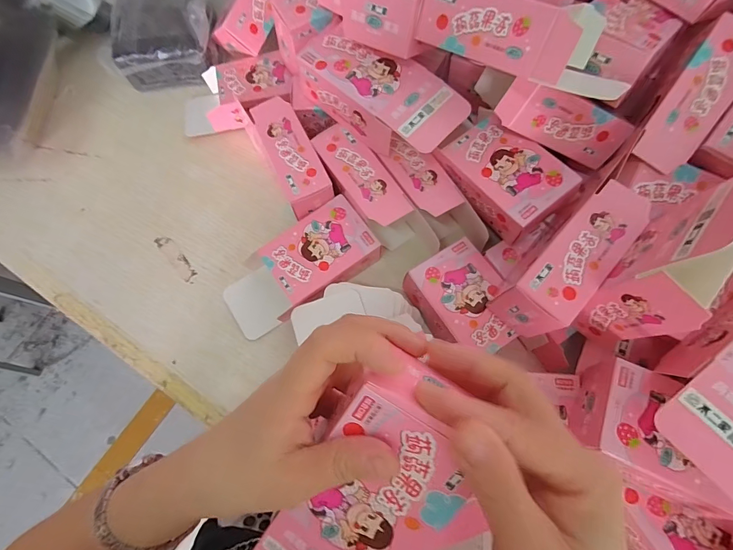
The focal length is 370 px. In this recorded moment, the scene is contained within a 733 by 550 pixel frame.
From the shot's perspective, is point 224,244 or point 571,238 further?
point 224,244

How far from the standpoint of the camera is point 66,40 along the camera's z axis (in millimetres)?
514

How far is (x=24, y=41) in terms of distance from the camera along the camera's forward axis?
1.364ft

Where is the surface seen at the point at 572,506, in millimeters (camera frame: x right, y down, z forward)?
(81, 92, 145)

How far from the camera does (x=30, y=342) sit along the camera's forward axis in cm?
113.3

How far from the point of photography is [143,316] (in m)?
0.398

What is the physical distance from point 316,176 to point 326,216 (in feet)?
0.134

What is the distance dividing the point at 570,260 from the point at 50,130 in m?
0.632

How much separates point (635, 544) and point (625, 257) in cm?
23.2

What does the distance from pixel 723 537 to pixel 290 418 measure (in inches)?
13.52

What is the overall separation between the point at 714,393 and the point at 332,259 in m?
0.298

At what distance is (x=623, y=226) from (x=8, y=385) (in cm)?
154.4

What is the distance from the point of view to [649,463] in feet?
0.816

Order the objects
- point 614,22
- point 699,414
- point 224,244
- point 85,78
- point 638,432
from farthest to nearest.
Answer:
point 85,78 > point 224,244 > point 614,22 > point 638,432 > point 699,414

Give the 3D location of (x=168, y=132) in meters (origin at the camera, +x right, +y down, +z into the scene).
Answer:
(-0.253, -0.182, 0.467)

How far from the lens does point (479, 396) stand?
205 mm

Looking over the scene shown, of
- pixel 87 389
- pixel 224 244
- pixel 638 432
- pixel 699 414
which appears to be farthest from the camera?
pixel 87 389

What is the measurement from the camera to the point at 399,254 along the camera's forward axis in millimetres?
405

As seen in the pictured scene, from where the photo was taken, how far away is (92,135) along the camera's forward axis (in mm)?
478

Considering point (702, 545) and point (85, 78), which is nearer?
point (702, 545)

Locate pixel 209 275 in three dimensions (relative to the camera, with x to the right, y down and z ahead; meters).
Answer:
(-0.176, 0.001, 0.411)

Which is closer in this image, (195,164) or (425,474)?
(425,474)

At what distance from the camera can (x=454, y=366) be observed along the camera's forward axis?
0.637ft
